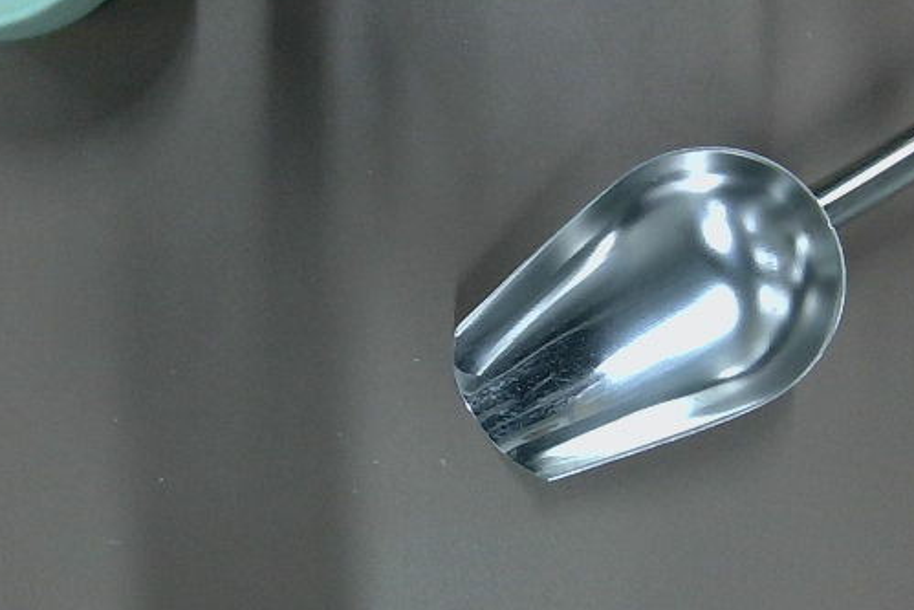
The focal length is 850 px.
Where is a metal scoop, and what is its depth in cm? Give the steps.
Pixel: (682, 303)
Edge pixels: (732, 149), (811, 366)
Size in pixels = sqrt((811 - 732)^2 + (366 - 149)^2) = 231 px
Real size: about 8.3 cm
Distance from the camera = focal length * real size / size in pixels = 850 * 8.3 / 231 = 30.5 cm
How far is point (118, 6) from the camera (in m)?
0.336
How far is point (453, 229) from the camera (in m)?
0.340
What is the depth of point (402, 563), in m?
0.346
